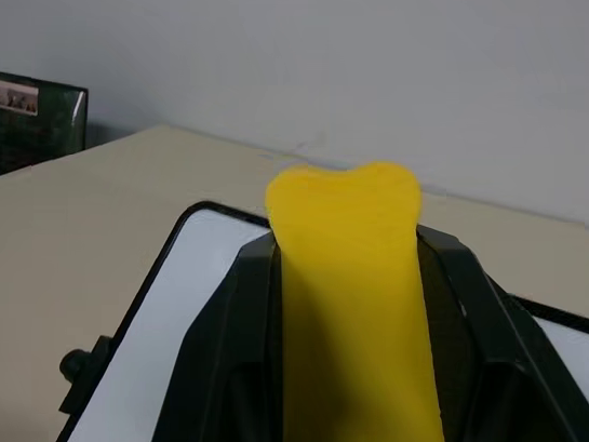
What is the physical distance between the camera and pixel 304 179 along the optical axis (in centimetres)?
9.4

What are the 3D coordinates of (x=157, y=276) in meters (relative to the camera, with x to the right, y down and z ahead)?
(-0.055, 0.022, 0.171)

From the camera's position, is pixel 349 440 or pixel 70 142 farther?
pixel 70 142

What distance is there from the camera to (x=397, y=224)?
89 mm

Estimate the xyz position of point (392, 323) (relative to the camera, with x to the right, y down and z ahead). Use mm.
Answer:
(19, 20, 84)

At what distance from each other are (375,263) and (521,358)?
0.106ft

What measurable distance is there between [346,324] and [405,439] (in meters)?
0.023

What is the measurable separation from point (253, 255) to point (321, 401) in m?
0.031

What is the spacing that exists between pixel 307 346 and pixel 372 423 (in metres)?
0.019

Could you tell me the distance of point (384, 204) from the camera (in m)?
0.091

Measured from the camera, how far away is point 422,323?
84 millimetres

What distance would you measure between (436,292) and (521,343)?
0.065ft

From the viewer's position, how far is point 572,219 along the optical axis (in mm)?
508

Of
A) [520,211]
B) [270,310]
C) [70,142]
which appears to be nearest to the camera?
[270,310]

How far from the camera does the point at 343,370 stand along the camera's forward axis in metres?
0.084

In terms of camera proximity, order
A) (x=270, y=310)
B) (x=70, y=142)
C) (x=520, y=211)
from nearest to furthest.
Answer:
(x=270, y=310) < (x=520, y=211) < (x=70, y=142)

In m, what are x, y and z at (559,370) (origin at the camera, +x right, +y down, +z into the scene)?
(0.039, 0.022, 0.062)

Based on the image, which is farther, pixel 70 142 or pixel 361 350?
pixel 70 142

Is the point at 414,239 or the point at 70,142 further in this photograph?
the point at 70,142

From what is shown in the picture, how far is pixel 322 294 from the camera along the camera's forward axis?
8.8 cm

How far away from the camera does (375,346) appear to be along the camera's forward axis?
8.4 centimetres

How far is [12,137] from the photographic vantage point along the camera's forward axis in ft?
2.791

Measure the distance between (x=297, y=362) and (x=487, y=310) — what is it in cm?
3.8
